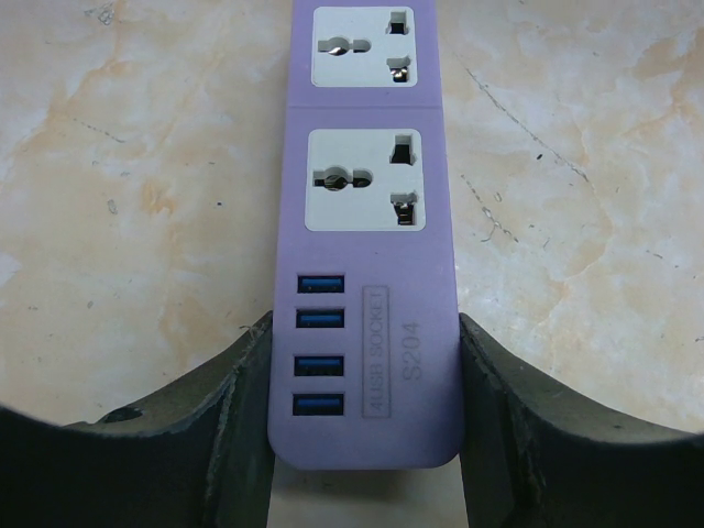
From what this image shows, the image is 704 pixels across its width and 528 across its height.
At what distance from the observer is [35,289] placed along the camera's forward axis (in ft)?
0.514

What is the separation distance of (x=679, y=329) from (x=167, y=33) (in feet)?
0.732

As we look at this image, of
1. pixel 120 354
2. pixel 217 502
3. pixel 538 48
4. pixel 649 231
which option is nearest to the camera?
pixel 217 502

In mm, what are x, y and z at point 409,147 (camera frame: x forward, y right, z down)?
(141, 17, -34)

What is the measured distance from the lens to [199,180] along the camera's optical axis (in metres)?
0.172

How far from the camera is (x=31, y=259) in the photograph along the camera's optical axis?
0.160 m

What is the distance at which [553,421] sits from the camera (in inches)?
2.69

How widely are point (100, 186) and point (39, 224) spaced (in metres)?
0.023

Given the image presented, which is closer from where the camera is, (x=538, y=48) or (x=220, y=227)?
(x=220, y=227)

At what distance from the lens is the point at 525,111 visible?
187mm

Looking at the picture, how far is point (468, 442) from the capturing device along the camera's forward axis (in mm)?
118

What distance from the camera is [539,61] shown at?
0.196m

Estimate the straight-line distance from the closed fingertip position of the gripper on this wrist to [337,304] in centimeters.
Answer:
2.8

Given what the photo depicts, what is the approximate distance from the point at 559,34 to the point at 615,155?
62mm

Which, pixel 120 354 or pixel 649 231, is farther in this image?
pixel 649 231

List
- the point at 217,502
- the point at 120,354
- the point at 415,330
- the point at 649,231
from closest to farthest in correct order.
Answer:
1. the point at 217,502
2. the point at 415,330
3. the point at 120,354
4. the point at 649,231

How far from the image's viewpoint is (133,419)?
0.071 metres

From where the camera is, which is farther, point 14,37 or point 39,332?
point 14,37

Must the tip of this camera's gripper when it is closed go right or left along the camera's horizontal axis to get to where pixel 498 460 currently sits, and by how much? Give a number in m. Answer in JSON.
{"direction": "right", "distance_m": 0.024}

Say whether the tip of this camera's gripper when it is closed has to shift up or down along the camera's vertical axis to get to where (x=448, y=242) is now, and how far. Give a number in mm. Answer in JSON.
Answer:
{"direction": "up", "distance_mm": 25}

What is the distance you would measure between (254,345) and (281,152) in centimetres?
8.8

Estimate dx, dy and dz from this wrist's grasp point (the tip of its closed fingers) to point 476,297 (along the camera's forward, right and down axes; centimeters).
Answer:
(1.2, 3.8, -0.8)

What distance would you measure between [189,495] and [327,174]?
93 mm

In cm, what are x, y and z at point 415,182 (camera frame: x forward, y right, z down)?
(13.5, 1.8, -2.3)

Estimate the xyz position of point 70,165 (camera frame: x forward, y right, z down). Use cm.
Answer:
(17.2, -10.0, -3.5)

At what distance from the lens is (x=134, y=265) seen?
0.161m

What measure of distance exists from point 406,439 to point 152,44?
177mm
